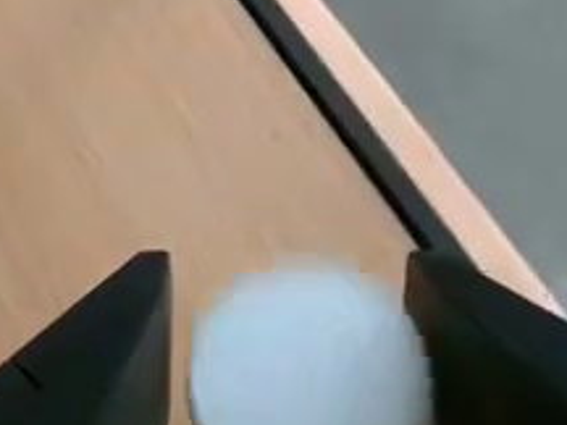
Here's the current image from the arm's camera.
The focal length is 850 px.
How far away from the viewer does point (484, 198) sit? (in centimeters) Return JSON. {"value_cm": 121.2}
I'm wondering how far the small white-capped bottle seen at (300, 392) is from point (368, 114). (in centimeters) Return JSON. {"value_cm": 13.5}
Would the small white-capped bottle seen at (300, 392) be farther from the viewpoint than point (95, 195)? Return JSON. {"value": false}
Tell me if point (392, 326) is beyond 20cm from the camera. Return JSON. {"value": false}
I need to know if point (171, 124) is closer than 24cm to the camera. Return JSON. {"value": true}
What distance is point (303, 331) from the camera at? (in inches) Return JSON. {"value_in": 3.8}
